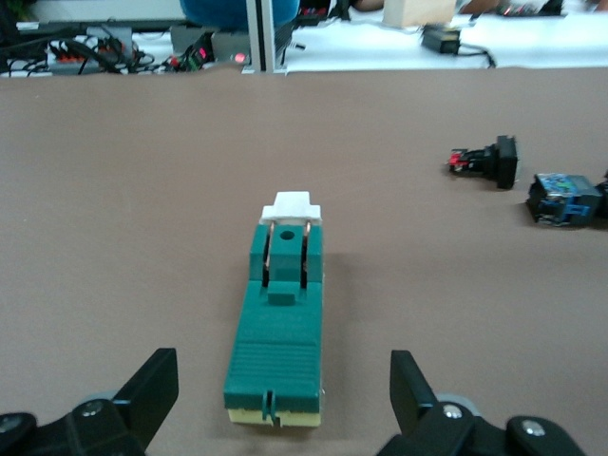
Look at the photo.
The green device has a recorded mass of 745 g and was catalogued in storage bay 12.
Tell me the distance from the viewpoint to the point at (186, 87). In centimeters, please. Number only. 60.8
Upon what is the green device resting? On a brown flat surface
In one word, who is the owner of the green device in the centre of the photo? Unknown
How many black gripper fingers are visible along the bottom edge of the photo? There are two black gripper fingers visible.
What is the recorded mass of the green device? The recorded mass of the green device is 745 g.
